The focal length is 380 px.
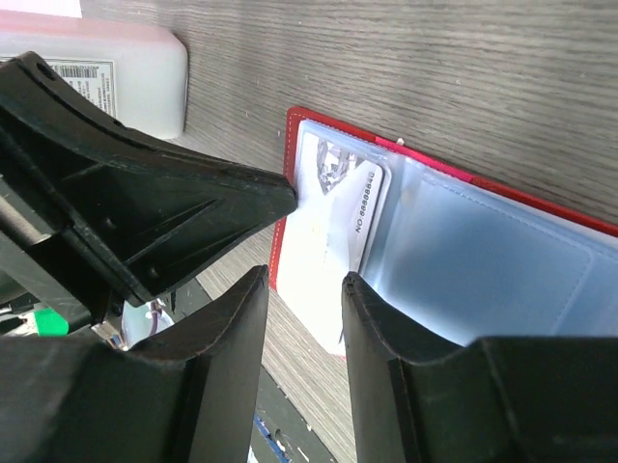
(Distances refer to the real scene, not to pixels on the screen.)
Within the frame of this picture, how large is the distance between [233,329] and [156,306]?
0.468 metres

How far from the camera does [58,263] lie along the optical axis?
0.455 ft

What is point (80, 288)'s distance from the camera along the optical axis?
0.145 meters

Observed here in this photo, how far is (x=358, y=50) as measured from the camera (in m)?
0.144

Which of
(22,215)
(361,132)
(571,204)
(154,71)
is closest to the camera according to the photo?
(571,204)

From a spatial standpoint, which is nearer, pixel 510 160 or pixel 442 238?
pixel 510 160

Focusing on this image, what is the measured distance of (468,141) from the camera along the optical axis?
11.7cm

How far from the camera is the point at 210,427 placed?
0.068 meters

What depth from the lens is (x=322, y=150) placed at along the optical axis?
164 mm

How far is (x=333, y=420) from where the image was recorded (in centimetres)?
21.7

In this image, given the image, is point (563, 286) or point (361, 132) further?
point (361, 132)

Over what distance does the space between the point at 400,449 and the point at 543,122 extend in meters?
0.089

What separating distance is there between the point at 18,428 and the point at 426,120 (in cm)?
12.8

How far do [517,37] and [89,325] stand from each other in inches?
6.91

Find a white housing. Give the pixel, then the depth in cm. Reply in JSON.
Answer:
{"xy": [106, 87], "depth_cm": 24.6}

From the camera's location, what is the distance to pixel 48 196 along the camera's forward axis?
0.428 feet

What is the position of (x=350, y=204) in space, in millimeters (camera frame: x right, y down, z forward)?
(16, -11, 156)

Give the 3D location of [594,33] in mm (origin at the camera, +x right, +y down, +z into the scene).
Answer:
(66, -46, 88)
